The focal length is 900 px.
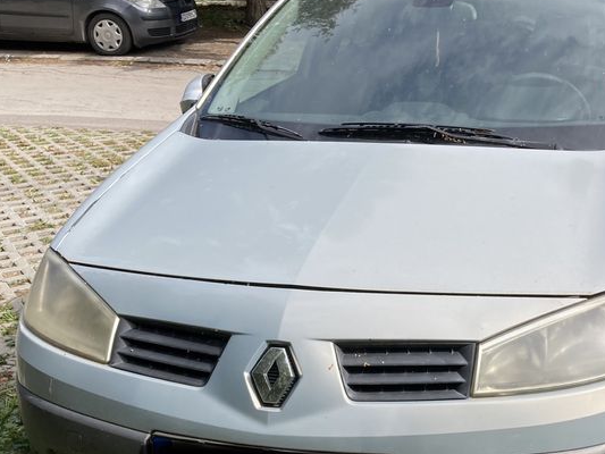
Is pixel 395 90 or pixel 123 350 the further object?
pixel 395 90

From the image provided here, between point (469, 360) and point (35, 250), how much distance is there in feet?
13.0

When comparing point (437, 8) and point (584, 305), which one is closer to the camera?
point (584, 305)

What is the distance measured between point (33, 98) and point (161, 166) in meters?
8.53

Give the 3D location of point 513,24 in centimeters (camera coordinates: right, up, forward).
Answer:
(82, 79, 347)

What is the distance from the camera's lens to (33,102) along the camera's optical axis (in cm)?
1085

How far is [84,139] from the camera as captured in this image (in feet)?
28.6

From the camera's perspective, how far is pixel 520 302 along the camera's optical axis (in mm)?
2198

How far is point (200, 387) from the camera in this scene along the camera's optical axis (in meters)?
2.29

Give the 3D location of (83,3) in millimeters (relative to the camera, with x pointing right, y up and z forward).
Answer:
(-3194, 3279, 13794)

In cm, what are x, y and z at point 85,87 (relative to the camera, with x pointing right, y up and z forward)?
(-269, 174, 1170)

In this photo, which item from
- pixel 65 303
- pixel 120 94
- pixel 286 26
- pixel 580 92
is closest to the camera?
pixel 65 303

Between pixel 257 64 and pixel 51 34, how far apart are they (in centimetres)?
1127

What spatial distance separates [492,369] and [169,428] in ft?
2.68

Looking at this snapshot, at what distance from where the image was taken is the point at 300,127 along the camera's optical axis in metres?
3.25

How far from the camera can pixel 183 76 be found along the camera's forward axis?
1248 centimetres

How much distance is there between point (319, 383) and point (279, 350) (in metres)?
0.13

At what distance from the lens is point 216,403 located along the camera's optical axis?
2.25 m

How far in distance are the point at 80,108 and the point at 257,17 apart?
613 cm

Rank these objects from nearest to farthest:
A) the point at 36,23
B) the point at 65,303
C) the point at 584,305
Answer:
the point at 584,305
the point at 65,303
the point at 36,23

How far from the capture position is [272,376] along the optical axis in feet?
7.27

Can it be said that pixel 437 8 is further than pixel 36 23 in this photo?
No

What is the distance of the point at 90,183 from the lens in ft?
23.1
